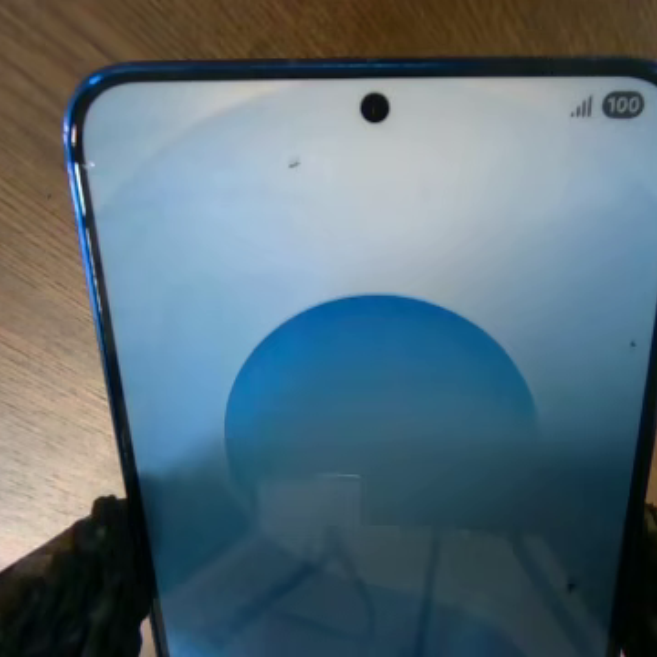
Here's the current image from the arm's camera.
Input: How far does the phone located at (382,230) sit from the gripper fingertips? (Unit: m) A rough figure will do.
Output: ~0.05 m
